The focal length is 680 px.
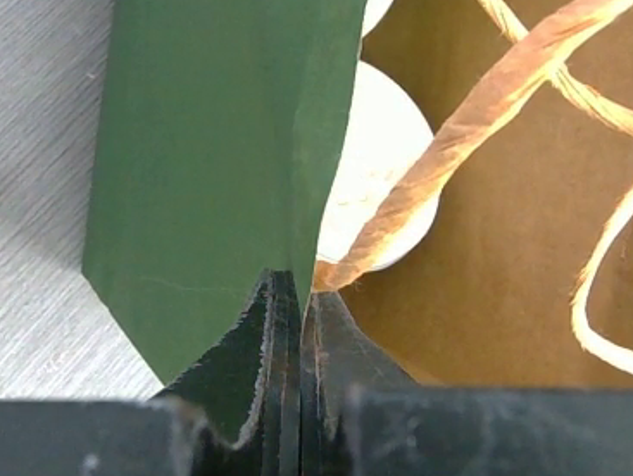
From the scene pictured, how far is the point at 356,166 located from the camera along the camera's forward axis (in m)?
0.25

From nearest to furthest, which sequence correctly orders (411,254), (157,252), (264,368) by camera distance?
(264,368), (157,252), (411,254)

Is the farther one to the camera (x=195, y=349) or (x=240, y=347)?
(x=195, y=349)

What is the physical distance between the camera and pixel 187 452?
0.114 ft

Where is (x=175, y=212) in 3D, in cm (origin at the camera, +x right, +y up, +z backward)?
(-4.6, 0.8, -21.9)

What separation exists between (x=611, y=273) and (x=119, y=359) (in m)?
0.26

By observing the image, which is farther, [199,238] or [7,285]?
[7,285]

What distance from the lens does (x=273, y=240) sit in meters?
0.15

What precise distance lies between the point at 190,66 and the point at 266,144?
7.1cm

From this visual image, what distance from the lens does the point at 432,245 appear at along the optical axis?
10.84 inches

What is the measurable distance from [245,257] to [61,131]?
20.8 cm

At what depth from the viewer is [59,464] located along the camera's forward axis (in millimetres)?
32

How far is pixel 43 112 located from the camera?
32.9cm

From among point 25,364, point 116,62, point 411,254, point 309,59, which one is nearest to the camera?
point 309,59

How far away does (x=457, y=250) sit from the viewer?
10.39 inches

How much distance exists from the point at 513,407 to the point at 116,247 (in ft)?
0.89

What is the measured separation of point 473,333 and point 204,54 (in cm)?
13.9

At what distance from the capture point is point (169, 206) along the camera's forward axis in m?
0.23

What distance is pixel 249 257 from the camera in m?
0.17

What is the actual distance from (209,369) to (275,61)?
88 millimetres

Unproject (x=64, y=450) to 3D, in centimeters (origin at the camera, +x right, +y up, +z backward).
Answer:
(-1.2, -1.0, -3.3)

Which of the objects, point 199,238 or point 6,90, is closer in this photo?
point 199,238

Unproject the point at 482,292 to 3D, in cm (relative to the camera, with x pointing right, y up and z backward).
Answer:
(6.1, -2.0, -25.2)
